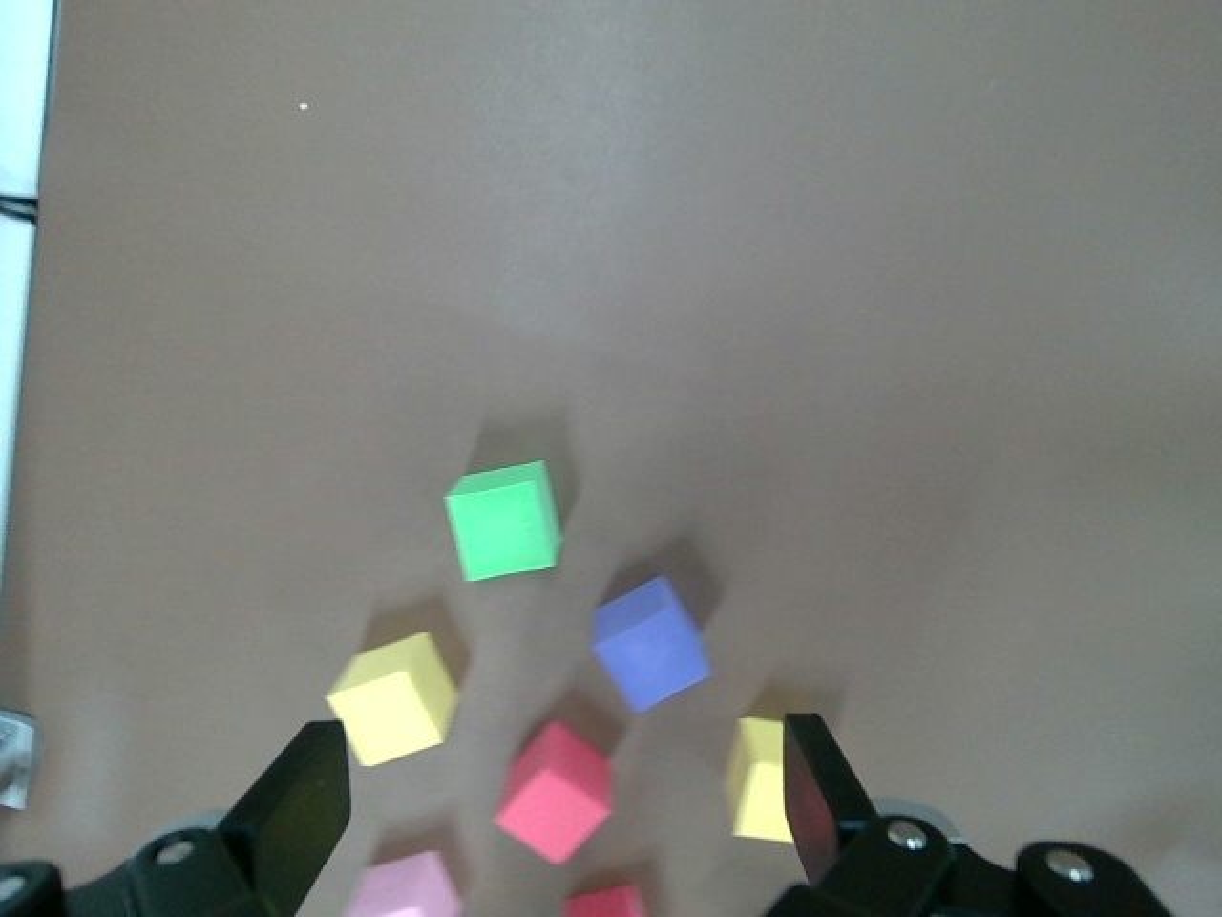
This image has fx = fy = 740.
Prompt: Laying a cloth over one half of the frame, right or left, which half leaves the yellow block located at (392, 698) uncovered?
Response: right

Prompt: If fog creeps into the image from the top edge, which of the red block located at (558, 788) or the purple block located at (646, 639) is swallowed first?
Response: the purple block

